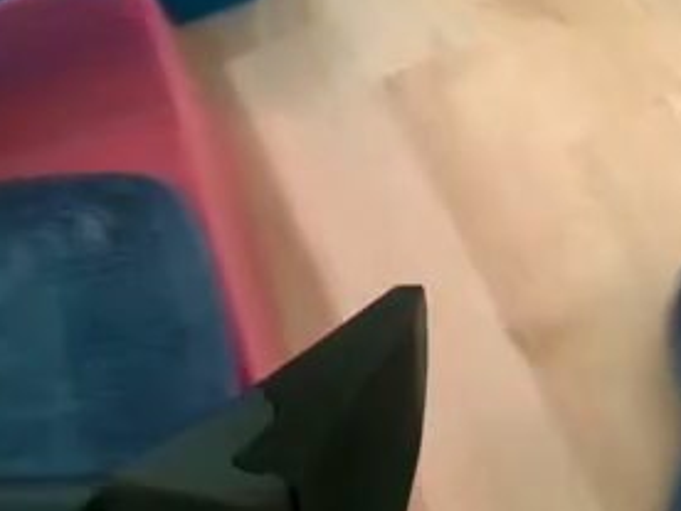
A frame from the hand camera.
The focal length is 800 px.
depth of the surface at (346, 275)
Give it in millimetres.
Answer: about 262 mm
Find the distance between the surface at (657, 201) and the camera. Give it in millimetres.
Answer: about 248 mm
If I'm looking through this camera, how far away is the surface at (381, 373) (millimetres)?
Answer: about 83 mm
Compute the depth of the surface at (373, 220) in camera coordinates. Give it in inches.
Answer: about 10.4 in
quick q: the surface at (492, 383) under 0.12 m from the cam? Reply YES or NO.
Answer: NO
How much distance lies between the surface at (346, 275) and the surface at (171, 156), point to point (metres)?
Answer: about 0.070 m
